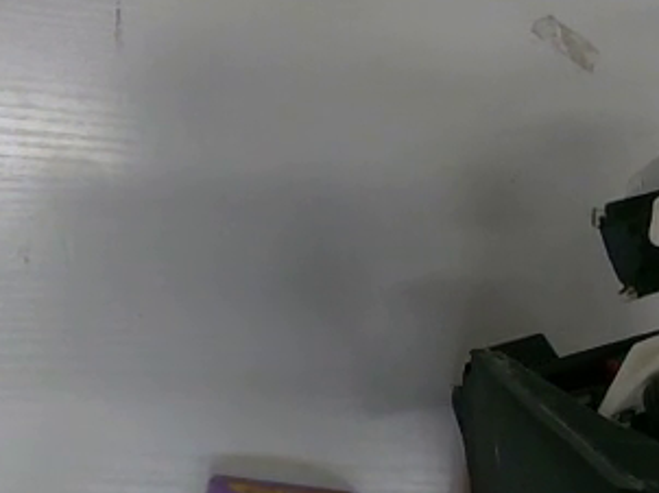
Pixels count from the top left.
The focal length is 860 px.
Query: How much is the distance from point (468, 46) to point (33, 402), in inches? Tell me briefly.
Result: I get 8.6 inches.
Query: How much is the distance from point (337, 46) to point (581, 378), in inches? Tell me briefly.
Result: I get 6.2 inches.
Query: How much is the distance from point (86, 38) to point (476, 426), in inches? Tell me briefly.
Result: I get 9.2 inches.
Query: What's the camera's distance to point (138, 365), in inches? Tell me briefly.
Result: Depth: 13.0 inches.
Query: Point (581, 378) vs point (86, 38): is the first one nearer the camera? Answer yes or no.
Result: yes
